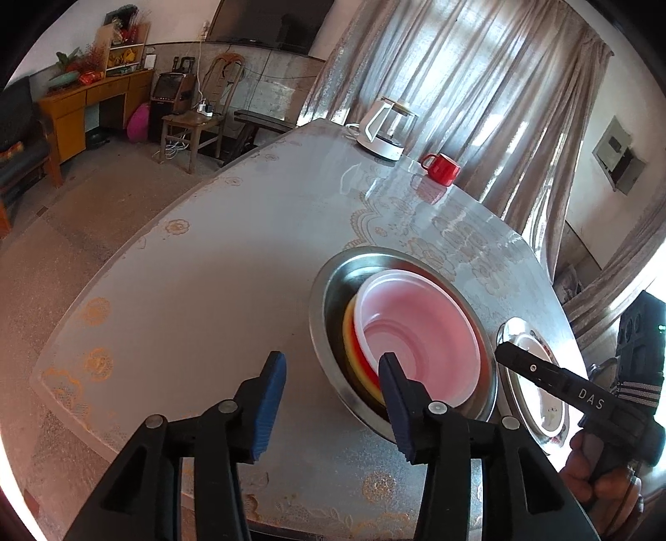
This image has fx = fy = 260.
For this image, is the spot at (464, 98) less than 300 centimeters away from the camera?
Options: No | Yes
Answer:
Yes
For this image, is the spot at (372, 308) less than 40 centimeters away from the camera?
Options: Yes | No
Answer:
Yes
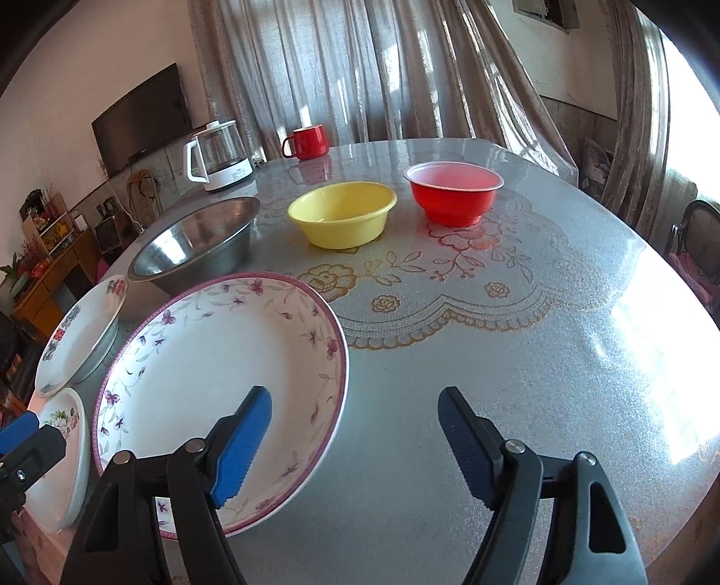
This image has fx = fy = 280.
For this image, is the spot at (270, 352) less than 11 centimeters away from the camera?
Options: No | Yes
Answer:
No
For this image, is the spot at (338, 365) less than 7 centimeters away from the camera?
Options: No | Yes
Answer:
No
